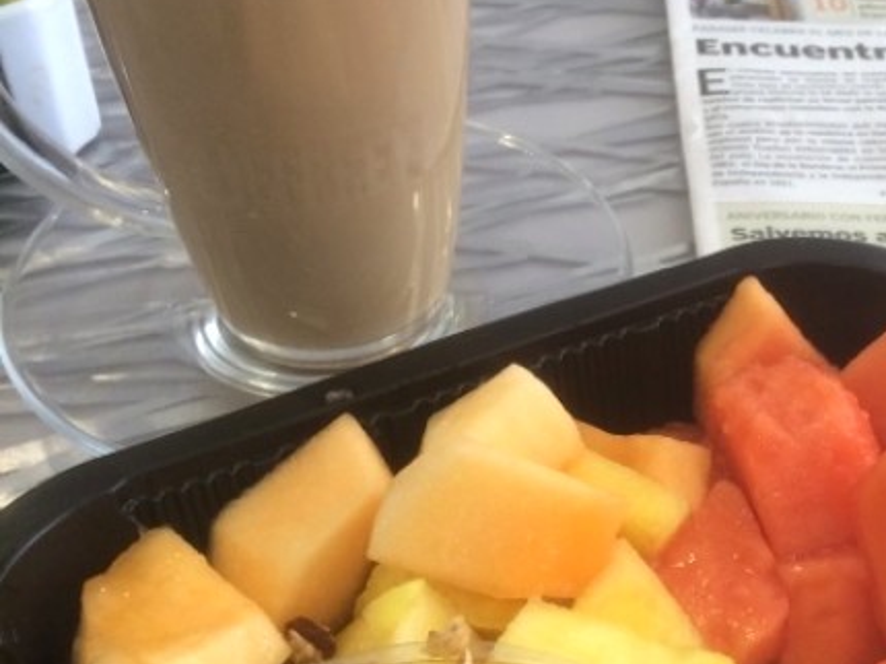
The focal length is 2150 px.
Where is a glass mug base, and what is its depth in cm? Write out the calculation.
Location: (295, 363)
Endpoints: (198, 361), (454, 328)
Size in pixels = sqrt((454 - 198)**2 + (361 - 328)**2) = 258 px
Actual size ~ 5.1 cm
Distance = focal length * actual size / size in pixels = 2150 * 5.1 / 258 = 42.5 cm
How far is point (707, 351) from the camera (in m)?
0.388
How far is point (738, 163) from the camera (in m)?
0.485
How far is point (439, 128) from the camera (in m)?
0.401
